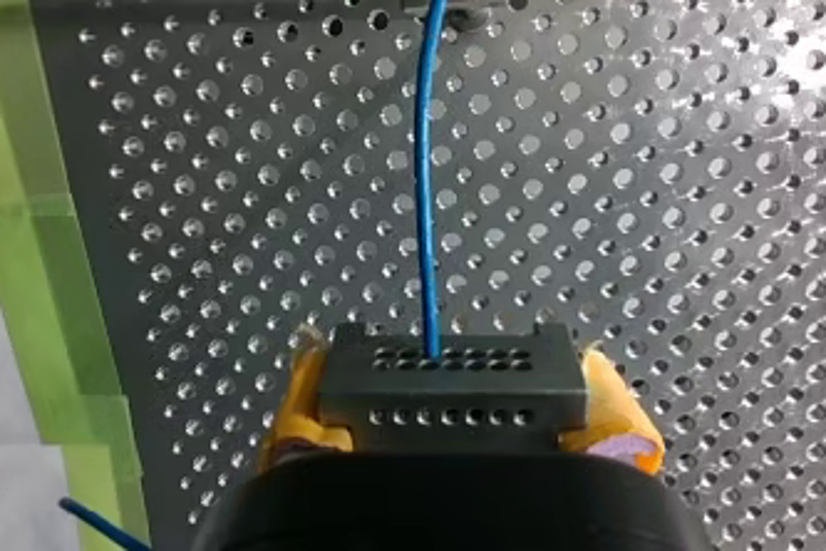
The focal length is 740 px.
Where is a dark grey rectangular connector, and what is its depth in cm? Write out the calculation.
Pixel: (489, 398)
Opposite edges: (321, 388), (584, 388)
Size in the image = 584 − 321 = 263 px
Physical size ≈ 4.0 cm
Depth = focal length × physical size ÷ size in the image = 740 × 4.0 ÷ 263 = 11.3 cm
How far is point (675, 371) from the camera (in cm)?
35.2
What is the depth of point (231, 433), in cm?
37.6
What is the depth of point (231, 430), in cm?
37.7
